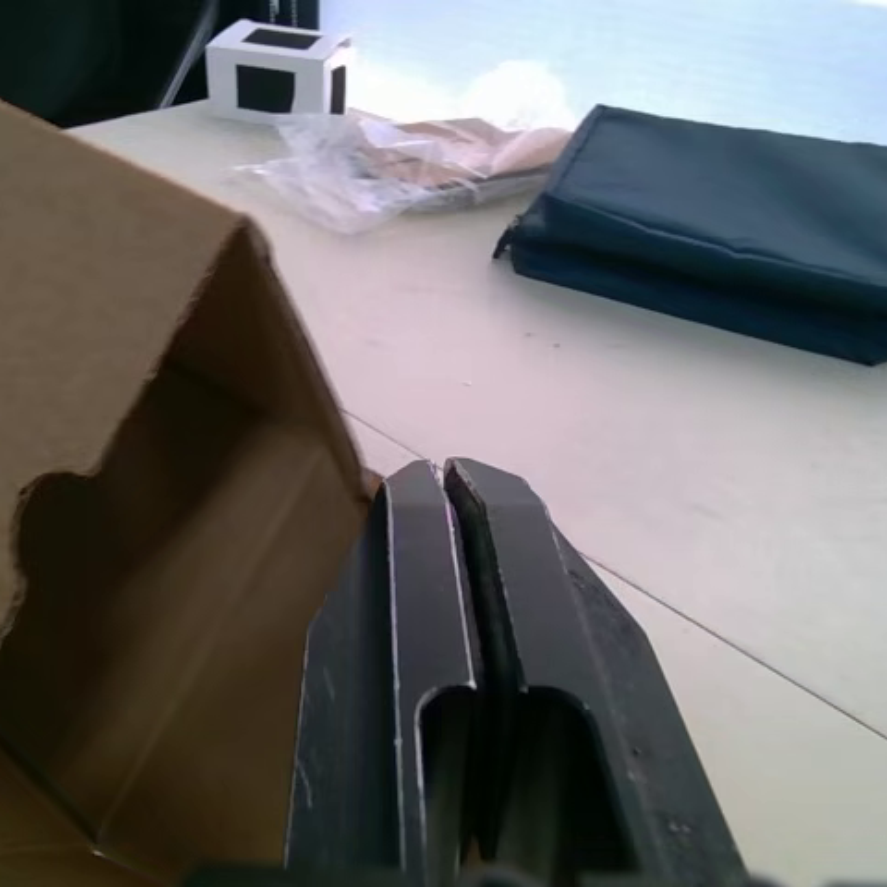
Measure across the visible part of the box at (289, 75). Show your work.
Actual size ≈ 13.0 cm
Endpoints: (207, 65), (346, 83)
Size in the image = √((346 - 207)² + (83 - 65)²) = 140 px
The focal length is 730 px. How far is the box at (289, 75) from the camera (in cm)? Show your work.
Distance = focal length × actual size / size in the image = 730 × 13.0 / 140 = 67.8 cm
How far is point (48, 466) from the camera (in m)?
0.099
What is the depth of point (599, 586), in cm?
7.1
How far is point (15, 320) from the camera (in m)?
0.107
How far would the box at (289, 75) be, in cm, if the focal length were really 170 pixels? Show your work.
Distance = focal length × actual size / size in the image = 170 × 13.0 / 140 = 15.8 cm
